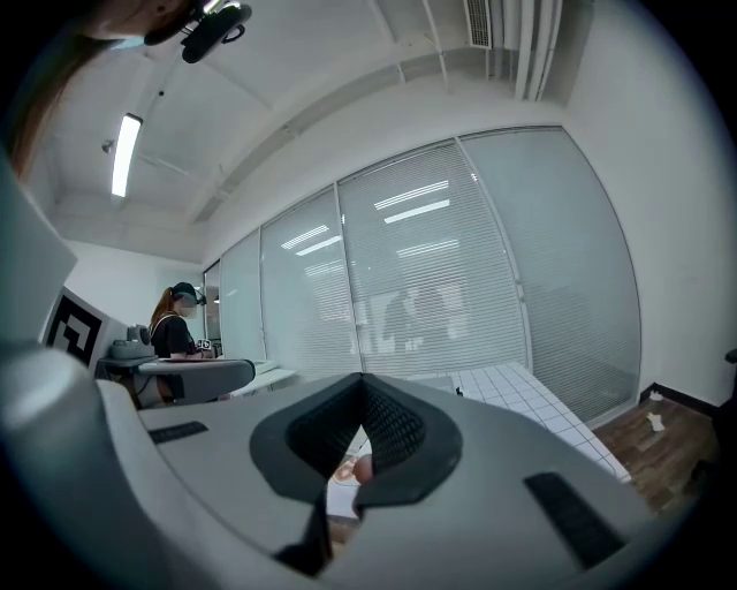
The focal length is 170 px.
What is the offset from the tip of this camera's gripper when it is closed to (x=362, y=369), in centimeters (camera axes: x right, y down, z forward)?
(-3.4, 50.4, 108.8)

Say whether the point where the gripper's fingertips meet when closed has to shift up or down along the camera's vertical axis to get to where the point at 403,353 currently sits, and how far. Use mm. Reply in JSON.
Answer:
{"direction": "down", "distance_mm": 343}

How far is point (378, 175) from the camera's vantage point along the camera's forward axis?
1255 millimetres

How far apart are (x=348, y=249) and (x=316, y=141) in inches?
59.36

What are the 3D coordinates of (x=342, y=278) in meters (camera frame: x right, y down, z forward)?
(-0.192, -0.106, 1.310)

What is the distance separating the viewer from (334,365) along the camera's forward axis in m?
1.287

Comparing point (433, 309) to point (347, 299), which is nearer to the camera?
point (433, 309)

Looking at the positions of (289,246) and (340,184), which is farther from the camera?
(289,246)

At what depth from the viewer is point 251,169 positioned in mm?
2060

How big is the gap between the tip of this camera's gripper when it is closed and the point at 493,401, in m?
0.644

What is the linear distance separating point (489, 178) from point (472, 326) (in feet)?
3.258

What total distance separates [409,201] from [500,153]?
2.584 ft

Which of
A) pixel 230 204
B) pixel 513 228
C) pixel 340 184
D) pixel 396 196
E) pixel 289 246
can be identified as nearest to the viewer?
pixel 513 228

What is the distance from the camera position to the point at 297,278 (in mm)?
1499

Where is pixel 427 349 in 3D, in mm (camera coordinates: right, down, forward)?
(373, 358, 1021)

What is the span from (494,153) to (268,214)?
2.234 metres

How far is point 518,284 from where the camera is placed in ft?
2.688

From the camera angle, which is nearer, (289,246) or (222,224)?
(289,246)

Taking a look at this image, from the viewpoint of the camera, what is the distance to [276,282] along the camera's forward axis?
1612mm

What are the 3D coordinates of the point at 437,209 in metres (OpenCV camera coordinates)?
(0.462, -0.554, 1.052)

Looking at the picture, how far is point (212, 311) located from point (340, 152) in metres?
3.258

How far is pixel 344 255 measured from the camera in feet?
4.301

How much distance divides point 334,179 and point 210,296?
10.085 feet

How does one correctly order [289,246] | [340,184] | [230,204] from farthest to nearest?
[230,204] → [289,246] → [340,184]

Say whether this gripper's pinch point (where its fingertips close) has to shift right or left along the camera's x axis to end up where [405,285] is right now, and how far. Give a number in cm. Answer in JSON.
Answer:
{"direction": "right", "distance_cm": 25.4}

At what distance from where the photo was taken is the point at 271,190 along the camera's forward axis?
180.6 cm

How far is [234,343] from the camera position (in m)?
1.898
